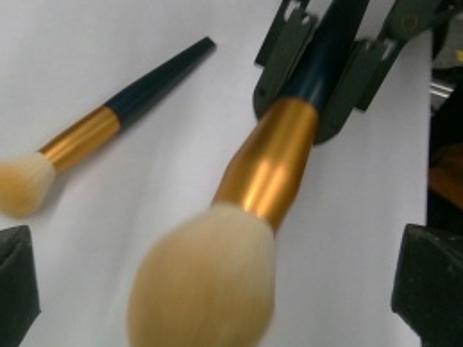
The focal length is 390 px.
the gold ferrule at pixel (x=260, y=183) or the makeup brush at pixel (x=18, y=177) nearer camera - The gold ferrule.
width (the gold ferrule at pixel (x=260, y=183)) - 20 millimeters.
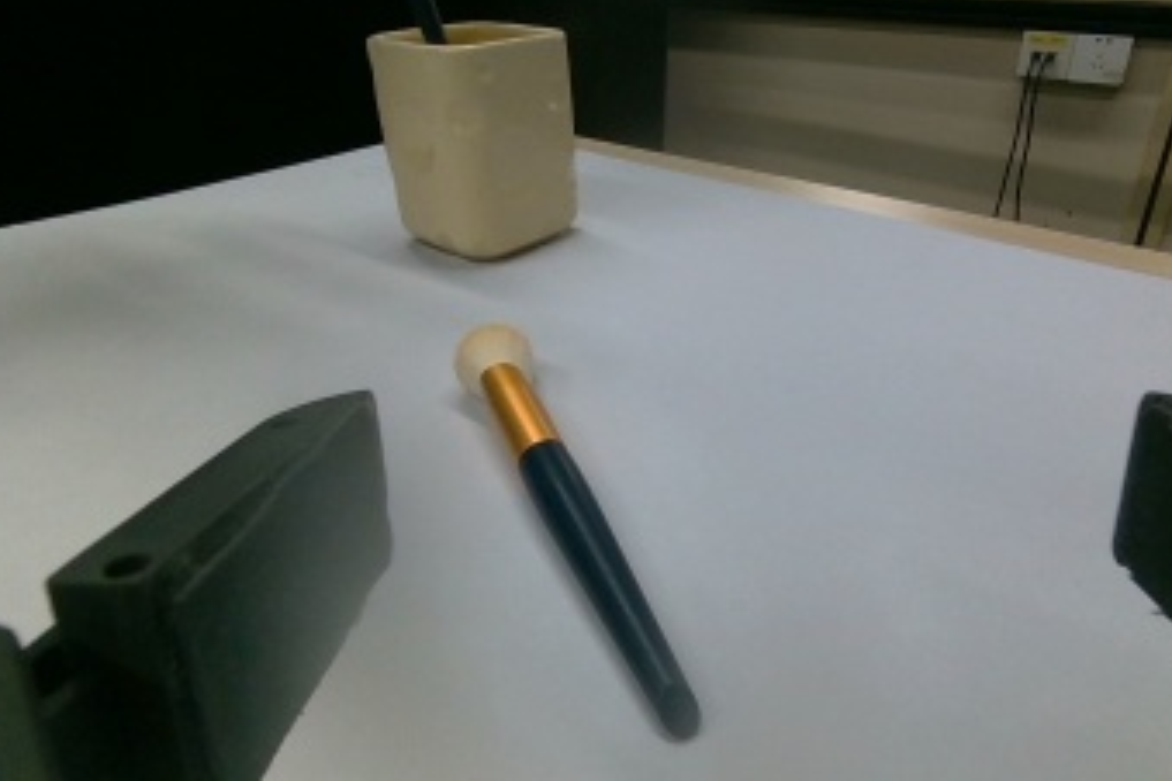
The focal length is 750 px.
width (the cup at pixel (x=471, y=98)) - 94 millimeters.
